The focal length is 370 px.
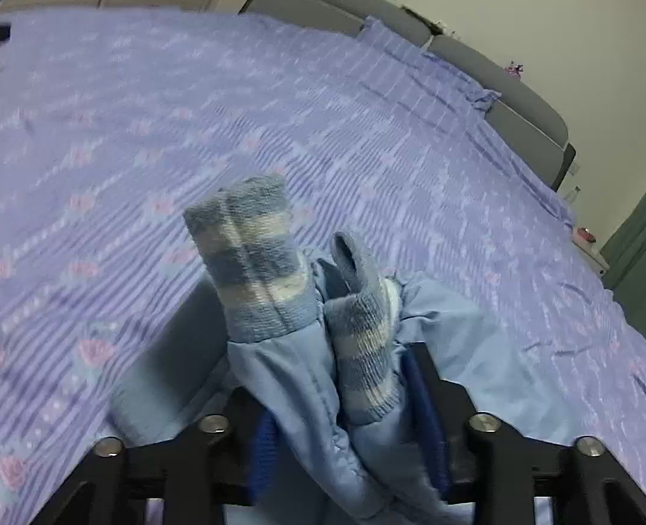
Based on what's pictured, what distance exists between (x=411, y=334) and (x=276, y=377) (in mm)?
52

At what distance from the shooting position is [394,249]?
14.80 inches

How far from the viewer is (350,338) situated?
92 millimetres

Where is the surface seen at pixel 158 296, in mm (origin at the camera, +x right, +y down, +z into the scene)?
(-100, 21, 210)

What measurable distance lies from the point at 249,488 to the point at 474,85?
1.649m

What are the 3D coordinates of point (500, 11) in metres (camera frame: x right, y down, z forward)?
(0.879, -1.273, 1.406)

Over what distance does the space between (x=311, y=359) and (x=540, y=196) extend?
1.396 meters

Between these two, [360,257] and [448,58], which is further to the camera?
[448,58]

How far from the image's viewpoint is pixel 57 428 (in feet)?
0.427

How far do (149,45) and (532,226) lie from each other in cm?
86.2

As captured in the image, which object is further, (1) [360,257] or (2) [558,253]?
(2) [558,253]

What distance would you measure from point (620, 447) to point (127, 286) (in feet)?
1.684

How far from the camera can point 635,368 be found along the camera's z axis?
0.465 metres

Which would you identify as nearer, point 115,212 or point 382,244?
point 115,212

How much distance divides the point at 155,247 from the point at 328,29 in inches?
61.82

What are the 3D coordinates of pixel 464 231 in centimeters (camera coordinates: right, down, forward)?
(20.1, -4.4, 50.4)

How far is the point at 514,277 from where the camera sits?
472mm

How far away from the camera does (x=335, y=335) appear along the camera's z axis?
3.68 inches

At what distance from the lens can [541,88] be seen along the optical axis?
4.999ft

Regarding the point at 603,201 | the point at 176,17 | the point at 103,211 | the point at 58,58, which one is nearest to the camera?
the point at 103,211

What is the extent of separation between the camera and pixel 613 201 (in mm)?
1627

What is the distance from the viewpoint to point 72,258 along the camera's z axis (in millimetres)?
196

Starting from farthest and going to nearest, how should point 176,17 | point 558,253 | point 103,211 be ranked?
point 176,17
point 558,253
point 103,211
